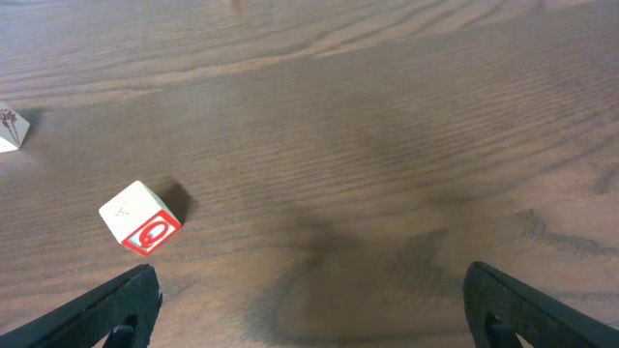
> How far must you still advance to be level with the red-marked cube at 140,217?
3.5 inches
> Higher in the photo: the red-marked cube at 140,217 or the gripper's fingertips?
the red-marked cube at 140,217
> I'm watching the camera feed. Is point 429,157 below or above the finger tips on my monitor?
above
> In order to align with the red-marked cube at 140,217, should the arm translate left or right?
left
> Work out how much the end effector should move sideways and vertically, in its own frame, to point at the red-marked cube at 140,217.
4.0 inches to the left and 1.3 inches down
